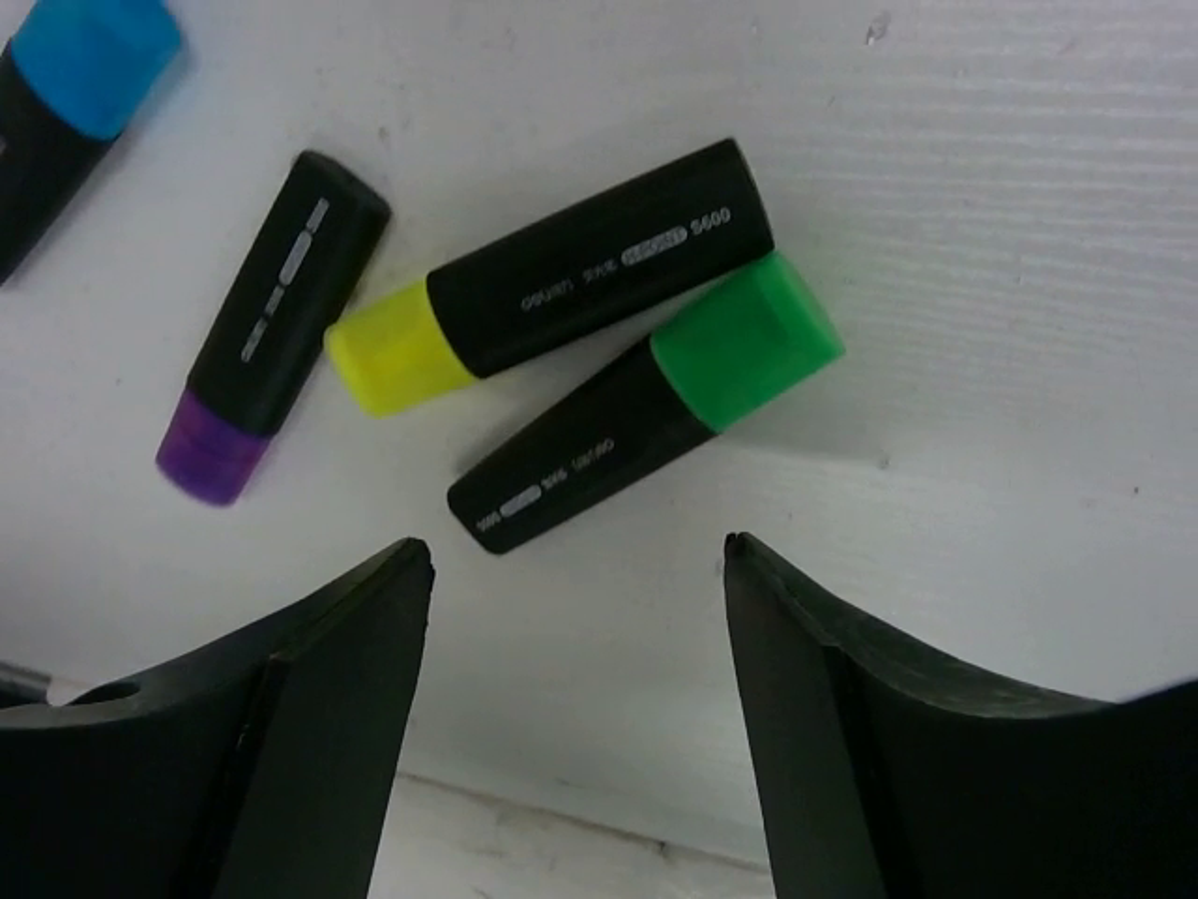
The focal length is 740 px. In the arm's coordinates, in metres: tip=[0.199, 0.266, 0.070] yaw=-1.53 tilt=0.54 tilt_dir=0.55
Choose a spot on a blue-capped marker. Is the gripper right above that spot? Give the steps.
Blue-capped marker: pixel (81, 64)
Where the gripper would land: (616, 487)
Offset right in the picture ≈ -0.118 m
Offset up in the picture ≈ 0.093 m
Picture right, in the arm's axes = (cos(yaw), sin(yaw)) = (cos(-1.53), sin(-1.53)) = (0.041, -0.999)
Picture up, in the arm's axes = (-sin(yaw), cos(yaw)) = (0.999, 0.041)
Move = offset right × picture right + offset up × picture up = -0.118 × (0.041, -0.999) + 0.093 × (0.999, 0.041) = (0.088, 0.122) m
Goal = tip + move = (0.199, 0.266) + (0.088, 0.122) = (0.287, 0.388) m
Distance to move = √(0.088² + 0.122²) = 0.150 m
Lined up (within 0.02 m)? 0.150 ≥ 0.02, so no
